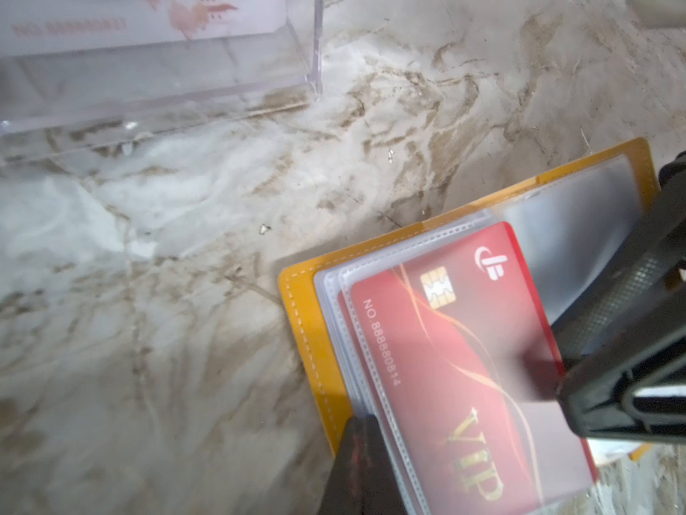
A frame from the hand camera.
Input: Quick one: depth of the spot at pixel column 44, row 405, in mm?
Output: 80 millimeters.
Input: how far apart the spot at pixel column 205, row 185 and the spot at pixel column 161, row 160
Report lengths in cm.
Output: 1.5 centimeters.
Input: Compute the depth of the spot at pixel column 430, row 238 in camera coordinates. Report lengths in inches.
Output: 3.6 inches.
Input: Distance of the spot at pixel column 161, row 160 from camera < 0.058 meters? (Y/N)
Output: N.
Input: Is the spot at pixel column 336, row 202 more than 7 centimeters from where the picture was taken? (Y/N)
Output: Y.
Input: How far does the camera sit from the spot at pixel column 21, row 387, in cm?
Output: 7.9 centimeters.
